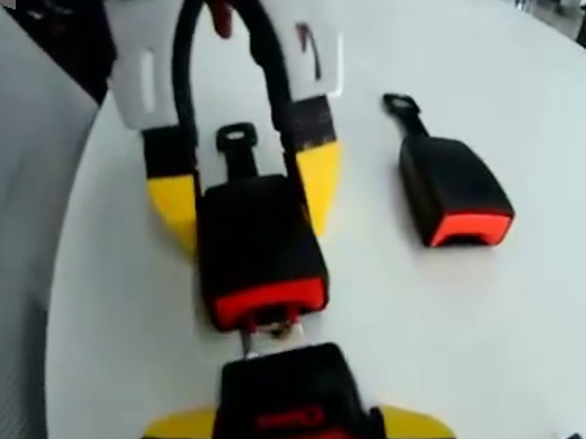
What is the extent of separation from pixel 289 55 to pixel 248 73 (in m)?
0.196

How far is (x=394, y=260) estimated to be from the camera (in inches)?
6.48

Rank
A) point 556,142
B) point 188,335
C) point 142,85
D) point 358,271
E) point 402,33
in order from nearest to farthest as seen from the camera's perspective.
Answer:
point 142,85 < point 188,335 < point 358,271 < point 556,142 < point 402,33

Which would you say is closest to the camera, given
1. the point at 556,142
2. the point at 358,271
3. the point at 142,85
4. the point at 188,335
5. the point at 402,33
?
the point at 142,85

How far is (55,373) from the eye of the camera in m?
0.125

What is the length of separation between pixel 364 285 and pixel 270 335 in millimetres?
54

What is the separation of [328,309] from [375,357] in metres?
0.031

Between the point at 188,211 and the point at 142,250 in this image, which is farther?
the point at 142,250

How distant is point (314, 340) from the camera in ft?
0.455

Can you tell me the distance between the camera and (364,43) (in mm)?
363

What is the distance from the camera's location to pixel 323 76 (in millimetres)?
136

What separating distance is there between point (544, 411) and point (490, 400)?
36 mm

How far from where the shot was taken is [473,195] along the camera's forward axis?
0.153 meters

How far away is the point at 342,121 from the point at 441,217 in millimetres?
123

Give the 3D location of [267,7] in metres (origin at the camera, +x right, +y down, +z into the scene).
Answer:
(-0.010, -0.088, 0.117)

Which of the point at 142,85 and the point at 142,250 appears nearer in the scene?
the point at 142,85

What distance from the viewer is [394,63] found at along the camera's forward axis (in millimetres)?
323

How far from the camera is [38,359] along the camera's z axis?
14.5cm

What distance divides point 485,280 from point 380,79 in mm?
218

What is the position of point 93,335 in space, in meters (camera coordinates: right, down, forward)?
(-0.102, 0.056, 0.140)

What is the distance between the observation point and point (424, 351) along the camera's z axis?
0.437ft

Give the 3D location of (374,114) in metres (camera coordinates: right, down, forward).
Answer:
(0.064, -0.085, 0.252)

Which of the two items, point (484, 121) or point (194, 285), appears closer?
point (194, 285)
